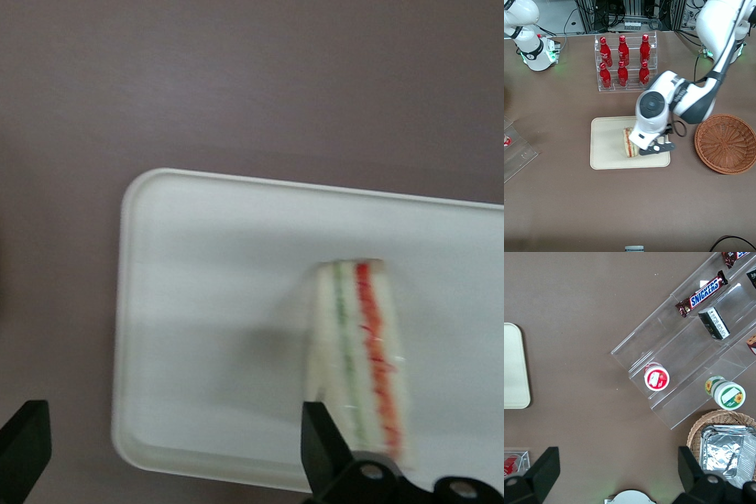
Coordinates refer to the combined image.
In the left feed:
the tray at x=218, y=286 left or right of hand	right
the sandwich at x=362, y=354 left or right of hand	right
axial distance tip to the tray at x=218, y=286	0.19 metres
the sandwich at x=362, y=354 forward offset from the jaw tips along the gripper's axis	0.11 metres
